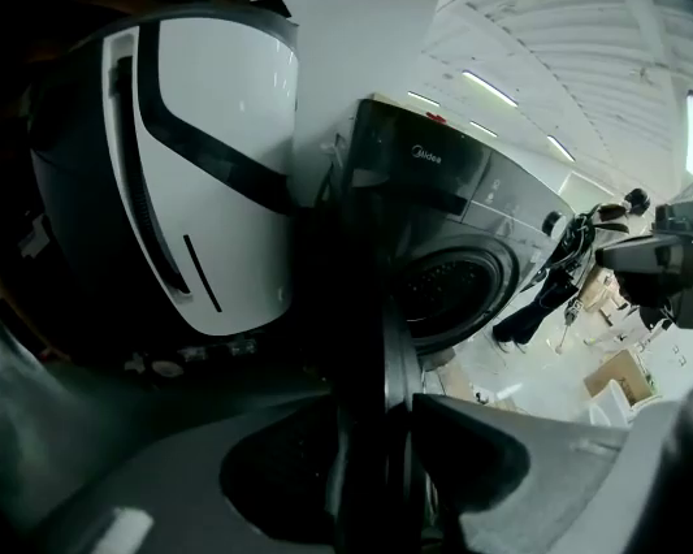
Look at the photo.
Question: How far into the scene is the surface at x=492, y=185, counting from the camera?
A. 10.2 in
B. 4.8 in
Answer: A.

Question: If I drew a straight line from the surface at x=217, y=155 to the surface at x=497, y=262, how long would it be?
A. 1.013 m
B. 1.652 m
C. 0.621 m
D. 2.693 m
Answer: C.

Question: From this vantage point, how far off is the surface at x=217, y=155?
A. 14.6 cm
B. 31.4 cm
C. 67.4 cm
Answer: B.

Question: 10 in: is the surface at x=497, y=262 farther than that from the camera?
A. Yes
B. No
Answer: A.

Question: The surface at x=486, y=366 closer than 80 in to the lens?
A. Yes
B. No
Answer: A.

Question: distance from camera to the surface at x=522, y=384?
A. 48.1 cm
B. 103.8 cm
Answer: B.

